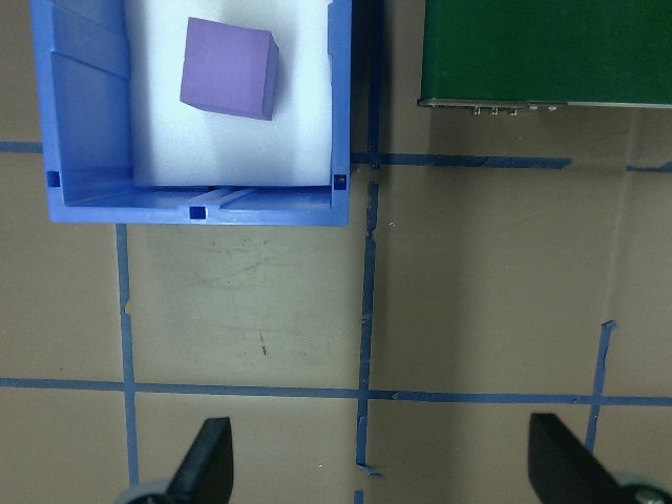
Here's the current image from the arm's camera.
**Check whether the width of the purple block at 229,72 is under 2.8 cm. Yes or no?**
no

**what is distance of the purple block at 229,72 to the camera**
35.4 cm, roughly.

